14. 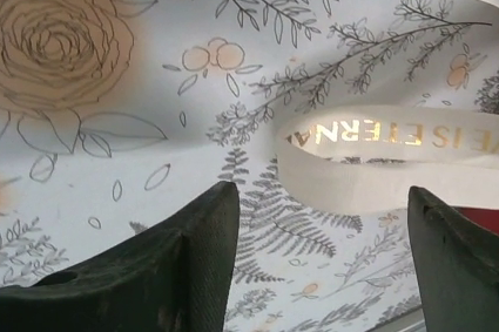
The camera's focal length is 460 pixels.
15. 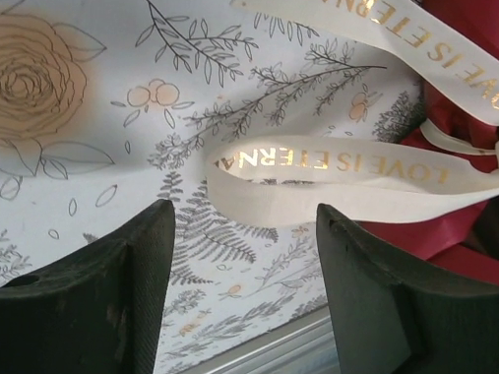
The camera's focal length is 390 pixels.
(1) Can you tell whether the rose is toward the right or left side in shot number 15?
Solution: left
